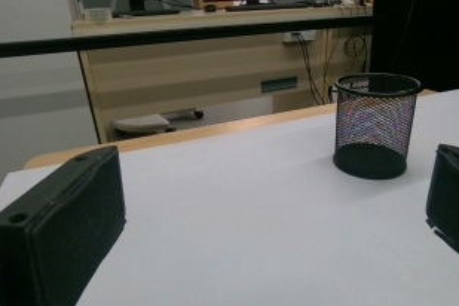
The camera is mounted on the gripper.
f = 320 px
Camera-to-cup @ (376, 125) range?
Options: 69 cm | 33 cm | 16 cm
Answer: 33 cm
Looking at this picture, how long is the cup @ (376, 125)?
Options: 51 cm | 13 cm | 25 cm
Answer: 13 cm
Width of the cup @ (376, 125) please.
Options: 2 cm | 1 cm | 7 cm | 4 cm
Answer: 7 cm
